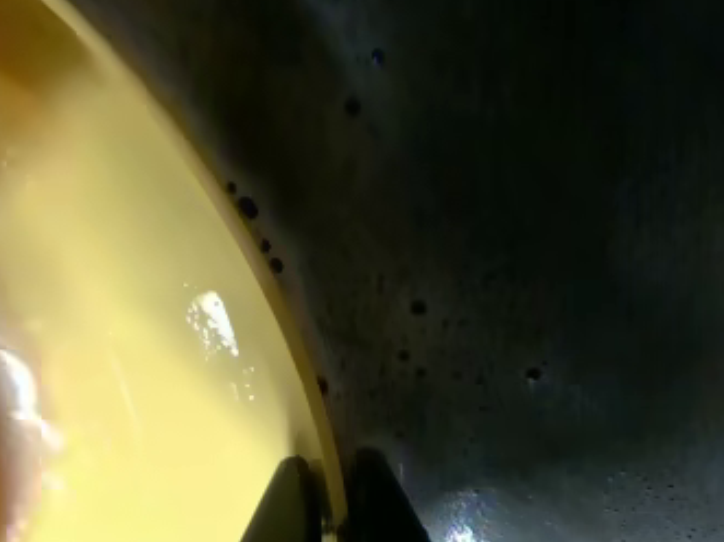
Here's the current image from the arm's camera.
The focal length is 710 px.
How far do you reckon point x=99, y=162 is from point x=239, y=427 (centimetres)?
Around 4.2 centimetres.
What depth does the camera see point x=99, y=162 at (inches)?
About 3.6 inches from the camera.
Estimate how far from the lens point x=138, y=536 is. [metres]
Roughly 0.112 metres from the viewpoint.
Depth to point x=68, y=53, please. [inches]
Around 3.5 inches.
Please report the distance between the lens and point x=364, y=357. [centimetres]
Roughly 9.6 centimetres.
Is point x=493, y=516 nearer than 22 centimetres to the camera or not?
Yep.
